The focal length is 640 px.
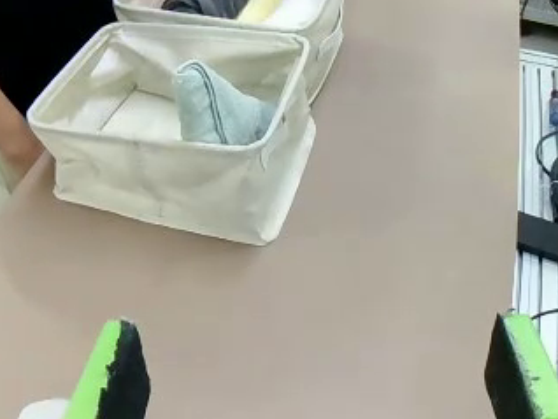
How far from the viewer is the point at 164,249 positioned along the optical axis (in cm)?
68.6

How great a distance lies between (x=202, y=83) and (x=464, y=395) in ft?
1.250

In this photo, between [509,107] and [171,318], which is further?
[509,107]

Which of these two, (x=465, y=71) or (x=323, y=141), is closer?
(x=323, y=141)

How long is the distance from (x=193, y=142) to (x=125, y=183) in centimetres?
11.7

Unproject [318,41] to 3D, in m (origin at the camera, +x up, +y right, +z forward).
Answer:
(0.216, 0.050, 0.796)

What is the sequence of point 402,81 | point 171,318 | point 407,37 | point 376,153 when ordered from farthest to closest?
1. point 407,37
2. point 402,81
3. point 376,153
4. point 171,318

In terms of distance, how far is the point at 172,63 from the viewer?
30.88 inches

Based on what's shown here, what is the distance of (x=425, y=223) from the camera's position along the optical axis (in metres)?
0.709

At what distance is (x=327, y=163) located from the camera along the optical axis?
771 mm

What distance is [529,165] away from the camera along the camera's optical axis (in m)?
0.973

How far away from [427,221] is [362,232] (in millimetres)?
77

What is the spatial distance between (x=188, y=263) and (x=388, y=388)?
0.247 m

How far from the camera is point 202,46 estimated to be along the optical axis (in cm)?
76.7

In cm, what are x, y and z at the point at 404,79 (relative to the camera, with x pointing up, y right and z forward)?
(18.5, 17.9, 88.3)

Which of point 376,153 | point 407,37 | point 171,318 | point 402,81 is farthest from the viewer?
point 407,37

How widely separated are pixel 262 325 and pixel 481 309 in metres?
0.226

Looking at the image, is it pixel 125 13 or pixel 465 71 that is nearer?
pixel 125 13

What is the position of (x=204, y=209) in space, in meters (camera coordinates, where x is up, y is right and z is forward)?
(0.000, -0.079, 0.667)

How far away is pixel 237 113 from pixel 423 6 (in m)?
0.544

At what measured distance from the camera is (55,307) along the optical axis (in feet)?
2.091

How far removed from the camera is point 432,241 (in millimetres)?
692

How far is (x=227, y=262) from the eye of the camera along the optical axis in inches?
26.62
